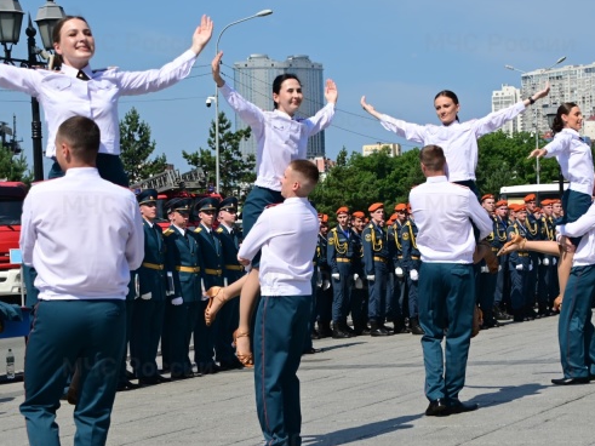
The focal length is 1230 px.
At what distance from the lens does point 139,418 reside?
1097 cm

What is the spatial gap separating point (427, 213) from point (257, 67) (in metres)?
43.0

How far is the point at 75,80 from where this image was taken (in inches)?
320

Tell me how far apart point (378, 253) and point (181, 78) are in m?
13.5

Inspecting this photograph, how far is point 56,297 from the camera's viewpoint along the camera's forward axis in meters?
6.34

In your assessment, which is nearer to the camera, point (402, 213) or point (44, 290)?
point (44, 290)

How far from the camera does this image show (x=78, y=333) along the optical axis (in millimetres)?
6318

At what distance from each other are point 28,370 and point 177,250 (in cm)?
945

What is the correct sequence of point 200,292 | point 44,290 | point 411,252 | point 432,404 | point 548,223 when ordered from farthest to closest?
1. point 548,223
2. point 411,252
3. point 200,292
4. point 432,404
5. point 44,290

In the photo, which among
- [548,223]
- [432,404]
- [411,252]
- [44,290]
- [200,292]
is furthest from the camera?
[548,223]

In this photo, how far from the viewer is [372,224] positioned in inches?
851

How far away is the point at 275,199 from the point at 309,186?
1.08 meters

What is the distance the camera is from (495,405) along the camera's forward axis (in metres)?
10.1

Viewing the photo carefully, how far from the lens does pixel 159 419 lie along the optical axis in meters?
10.8

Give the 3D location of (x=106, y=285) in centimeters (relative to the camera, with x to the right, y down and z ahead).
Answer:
(-98, 32, 639)

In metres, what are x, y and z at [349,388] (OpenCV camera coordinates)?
(0.52, 1.65, 12.23)

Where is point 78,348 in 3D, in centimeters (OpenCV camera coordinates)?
(-112, 64, 636)

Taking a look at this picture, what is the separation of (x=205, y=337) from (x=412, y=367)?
3.17m

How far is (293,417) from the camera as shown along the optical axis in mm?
8236

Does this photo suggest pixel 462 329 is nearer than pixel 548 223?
Yes

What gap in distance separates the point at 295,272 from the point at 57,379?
2.28 meters

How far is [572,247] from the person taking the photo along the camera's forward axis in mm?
11531

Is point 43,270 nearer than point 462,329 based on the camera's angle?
Yes
